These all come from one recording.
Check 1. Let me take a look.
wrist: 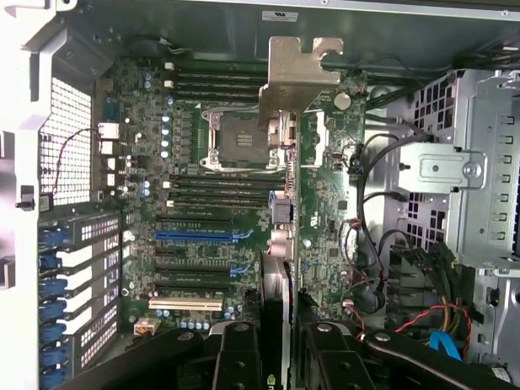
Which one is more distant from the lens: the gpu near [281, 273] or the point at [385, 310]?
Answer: The point at [385, 310]
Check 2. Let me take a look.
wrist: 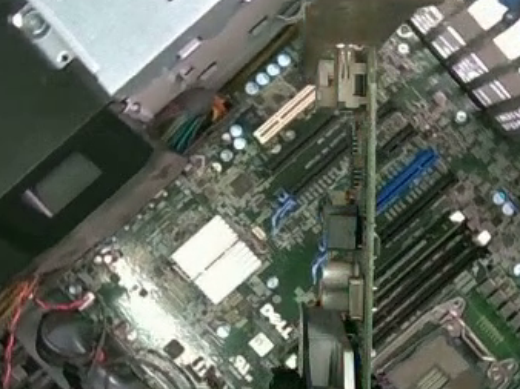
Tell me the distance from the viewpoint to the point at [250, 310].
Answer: 0.399 m
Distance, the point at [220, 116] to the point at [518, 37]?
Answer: 0.174 m
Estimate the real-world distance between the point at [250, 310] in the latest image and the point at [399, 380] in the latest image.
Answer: 0.110 m
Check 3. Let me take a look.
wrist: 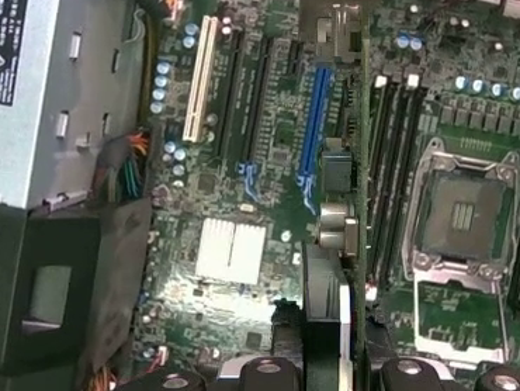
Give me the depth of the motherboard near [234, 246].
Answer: 0.393 m
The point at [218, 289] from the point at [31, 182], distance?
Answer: 0.179 m
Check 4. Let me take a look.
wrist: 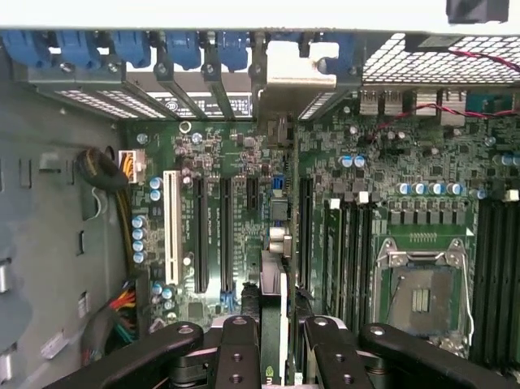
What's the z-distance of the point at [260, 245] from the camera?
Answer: 0.252 m
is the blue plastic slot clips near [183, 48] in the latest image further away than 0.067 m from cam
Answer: Yes
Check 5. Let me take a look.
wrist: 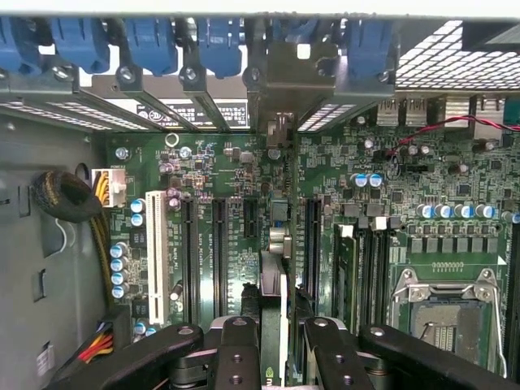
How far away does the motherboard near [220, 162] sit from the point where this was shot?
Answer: 0.211 m
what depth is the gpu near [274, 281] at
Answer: 0.137 m
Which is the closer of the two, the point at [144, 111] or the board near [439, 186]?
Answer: The point at [144, 111]
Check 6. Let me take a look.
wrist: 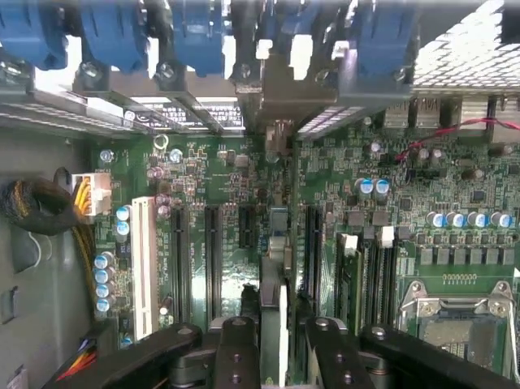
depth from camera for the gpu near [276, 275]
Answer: 0.140 m
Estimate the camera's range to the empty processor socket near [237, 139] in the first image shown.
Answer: 0.392 m
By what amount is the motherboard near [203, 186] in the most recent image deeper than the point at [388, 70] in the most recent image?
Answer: 0.117 m
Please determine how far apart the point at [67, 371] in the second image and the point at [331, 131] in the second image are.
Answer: 0.221 m
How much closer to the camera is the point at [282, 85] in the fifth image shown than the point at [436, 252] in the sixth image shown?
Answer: 0.096 m
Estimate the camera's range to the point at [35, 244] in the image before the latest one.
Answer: 0.154 m
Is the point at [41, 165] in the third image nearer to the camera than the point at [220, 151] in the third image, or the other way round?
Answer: The point at [41, 165] in the third image
